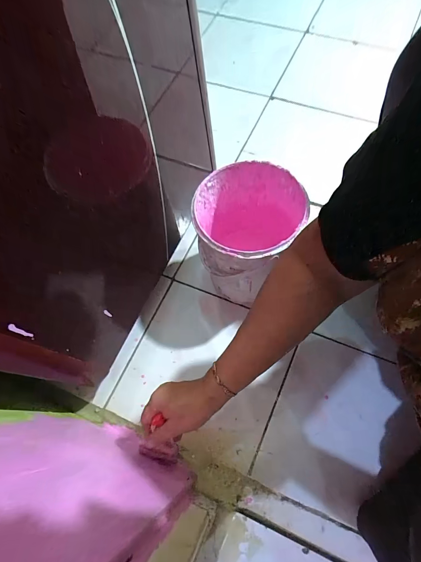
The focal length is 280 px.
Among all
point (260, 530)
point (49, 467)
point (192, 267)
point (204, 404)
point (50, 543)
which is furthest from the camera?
point (192, 267)

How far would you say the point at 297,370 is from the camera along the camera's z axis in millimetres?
493

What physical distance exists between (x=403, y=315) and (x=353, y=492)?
37.6cm

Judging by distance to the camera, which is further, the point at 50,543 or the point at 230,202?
the point at 230,202

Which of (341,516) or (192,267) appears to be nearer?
(341,516)

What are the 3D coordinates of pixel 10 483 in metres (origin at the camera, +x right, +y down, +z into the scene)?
(-0.151, 0.157, 0.203)

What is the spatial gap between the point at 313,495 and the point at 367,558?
0.11 metres

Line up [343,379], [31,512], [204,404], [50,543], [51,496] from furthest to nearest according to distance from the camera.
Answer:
[343,379] > [204,404] > [51,496] > [31,512] > [50,543]

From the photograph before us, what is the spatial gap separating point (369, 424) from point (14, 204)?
70.4 cm

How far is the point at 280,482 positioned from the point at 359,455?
14.6 centimetres

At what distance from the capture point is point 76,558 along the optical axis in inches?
5.78

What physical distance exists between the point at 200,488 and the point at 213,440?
79 millimetres

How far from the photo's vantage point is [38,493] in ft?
0.66

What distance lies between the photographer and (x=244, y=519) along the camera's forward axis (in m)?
0.37

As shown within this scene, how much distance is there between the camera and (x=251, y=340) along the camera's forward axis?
325mm

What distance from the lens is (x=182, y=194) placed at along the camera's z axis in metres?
0.85

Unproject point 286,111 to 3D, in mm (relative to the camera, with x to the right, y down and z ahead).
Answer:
(225, -457, 871)

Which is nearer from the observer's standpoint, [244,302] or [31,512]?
[31,512]

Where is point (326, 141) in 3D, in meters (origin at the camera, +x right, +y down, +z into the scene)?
(0.407, -0.453, 1.020)

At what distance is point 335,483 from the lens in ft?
1.29

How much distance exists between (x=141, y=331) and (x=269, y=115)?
0.70 metres

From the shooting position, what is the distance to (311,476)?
0.41 meters

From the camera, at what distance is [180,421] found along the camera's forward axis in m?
0.32
